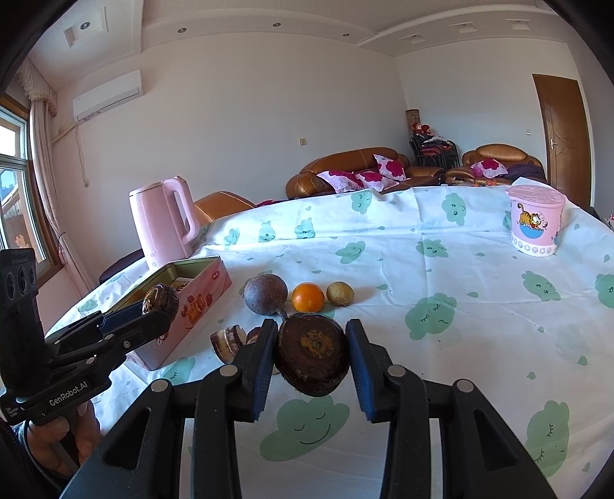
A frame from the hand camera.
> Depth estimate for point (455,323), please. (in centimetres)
18.0 cm
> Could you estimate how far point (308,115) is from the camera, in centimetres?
257.0 cm
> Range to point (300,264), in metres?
0.361 m
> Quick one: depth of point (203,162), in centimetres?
208.1 cm
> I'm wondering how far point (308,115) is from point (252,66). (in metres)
0.987 m
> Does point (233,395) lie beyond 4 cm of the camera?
yes
